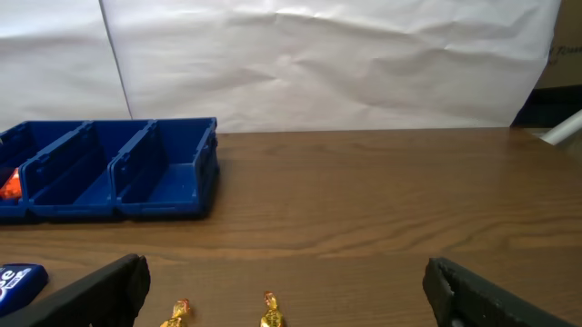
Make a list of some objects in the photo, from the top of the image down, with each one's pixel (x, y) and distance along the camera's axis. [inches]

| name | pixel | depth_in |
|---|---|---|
| white paper sheet | [57, 62] | 20.9 |
| white paper sheet | [250, 65] | 21.6 |
| white tube | [571, 125] | 26.5 |
| blue plastic bin | [22, 142] | 17.4 |
| blue plastic bin | [169, 166] | 19.3 |
| blue plastic bin | [69, 178] | 15.7 |

